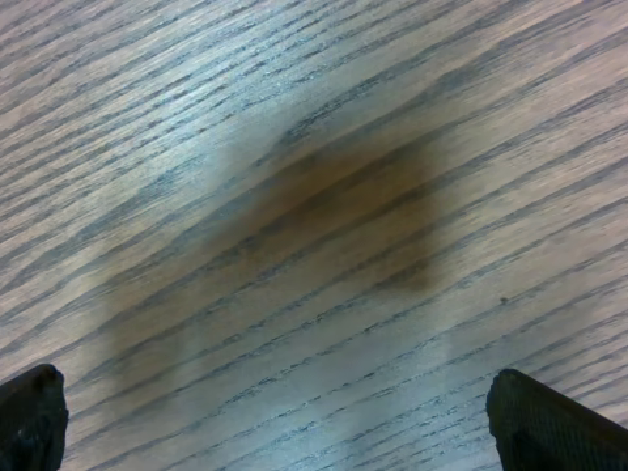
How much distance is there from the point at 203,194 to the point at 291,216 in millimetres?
25

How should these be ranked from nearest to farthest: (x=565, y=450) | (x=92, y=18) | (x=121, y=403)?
(x=565, y=450) → (x=92, y=18) → (x=121, y=403)

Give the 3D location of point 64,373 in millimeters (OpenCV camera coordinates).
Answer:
(-78, 43, 128)

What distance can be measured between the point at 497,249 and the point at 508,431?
51 mm

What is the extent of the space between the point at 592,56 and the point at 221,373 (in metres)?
0.135

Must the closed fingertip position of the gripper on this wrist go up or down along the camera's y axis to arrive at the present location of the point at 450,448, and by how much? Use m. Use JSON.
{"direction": "down", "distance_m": 0.033}

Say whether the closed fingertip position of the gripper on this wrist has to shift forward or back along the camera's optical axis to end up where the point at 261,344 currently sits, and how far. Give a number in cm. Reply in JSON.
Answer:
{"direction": "forward", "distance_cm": 3.3}

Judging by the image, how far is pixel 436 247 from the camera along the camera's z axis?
0.402 ft

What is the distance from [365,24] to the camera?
0.110m

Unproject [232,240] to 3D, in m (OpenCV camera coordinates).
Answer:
(-0.024, 0.001, 0.121)

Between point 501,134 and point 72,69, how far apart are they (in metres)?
0.117

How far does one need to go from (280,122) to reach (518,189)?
0.068m

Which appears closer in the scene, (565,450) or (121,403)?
(565,450)

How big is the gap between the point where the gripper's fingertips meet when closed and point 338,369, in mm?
38

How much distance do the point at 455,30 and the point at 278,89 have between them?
0.048 m

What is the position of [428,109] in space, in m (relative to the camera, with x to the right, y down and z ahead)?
(0.030, -0.034, 0.115)

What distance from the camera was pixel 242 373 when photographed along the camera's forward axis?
129mm

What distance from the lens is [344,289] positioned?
0.408 feet

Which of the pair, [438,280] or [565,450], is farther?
[438,280]

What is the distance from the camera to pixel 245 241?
0.396 ft

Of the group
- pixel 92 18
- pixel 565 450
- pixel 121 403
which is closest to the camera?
pixel 565 450

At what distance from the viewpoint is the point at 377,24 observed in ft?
0.361

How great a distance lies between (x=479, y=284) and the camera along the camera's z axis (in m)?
0.125

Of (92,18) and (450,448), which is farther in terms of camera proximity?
(450,448)

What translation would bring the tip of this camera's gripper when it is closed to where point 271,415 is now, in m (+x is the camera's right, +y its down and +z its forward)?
(-0.007, 0.022, 0.037)

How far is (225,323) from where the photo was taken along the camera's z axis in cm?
12.6

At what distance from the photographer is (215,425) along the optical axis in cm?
13.2
